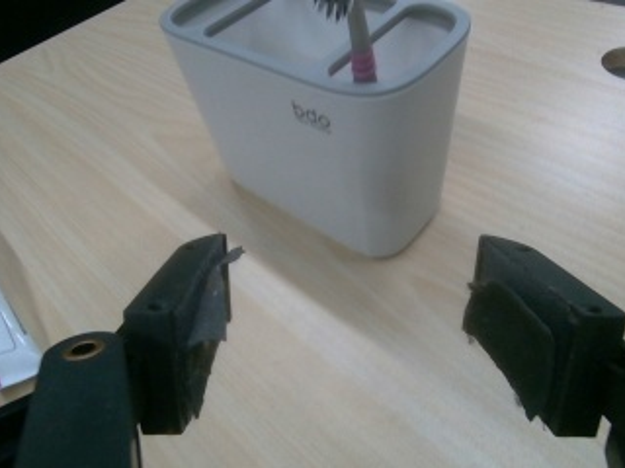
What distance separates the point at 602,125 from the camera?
I'd say 286 mm.
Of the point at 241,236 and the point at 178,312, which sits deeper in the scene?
The farther one is the point at 241,236.
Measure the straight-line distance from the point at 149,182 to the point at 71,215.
My estimate is 60 mm.
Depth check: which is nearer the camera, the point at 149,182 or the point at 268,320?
That's the point at 268,320.
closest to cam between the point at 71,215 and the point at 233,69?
Should be the point at 233,69.
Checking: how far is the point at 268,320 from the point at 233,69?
Approximately 129 mm.
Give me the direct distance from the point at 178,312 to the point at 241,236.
Best guess: 203 mm.
